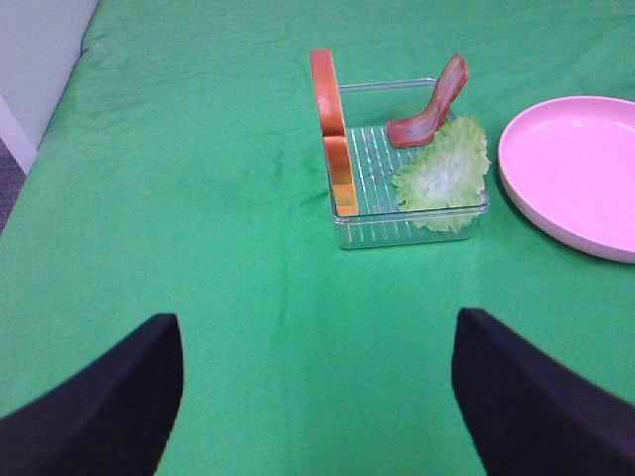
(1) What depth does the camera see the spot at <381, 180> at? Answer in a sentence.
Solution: It's 19.7 inches away.
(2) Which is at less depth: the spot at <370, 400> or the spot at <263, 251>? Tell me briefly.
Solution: Closer: the spot at <370, 400>
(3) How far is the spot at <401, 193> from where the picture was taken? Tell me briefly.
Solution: Close to 19.0 inches.
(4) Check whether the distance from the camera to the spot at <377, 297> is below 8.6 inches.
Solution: No.
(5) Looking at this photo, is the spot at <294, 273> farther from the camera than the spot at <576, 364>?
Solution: Yes.
